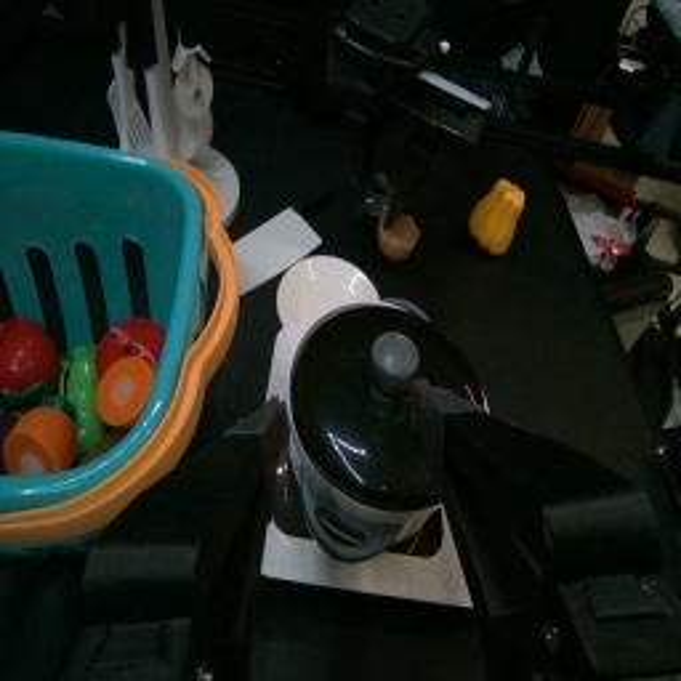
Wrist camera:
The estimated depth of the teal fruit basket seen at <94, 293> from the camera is 30.0 cm.
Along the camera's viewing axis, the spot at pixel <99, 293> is 30.0 cm out.
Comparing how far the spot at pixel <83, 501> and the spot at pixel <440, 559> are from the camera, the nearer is the spot at pixel <83, 501>.
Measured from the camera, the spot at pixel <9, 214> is 26.9 cm away.
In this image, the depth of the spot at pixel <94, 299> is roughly 30.1 cm.
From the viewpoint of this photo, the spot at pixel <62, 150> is 25.9 cm away.
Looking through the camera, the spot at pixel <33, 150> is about 25.6 cm away.
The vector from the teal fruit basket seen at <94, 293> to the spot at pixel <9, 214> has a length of 6.1 cm.
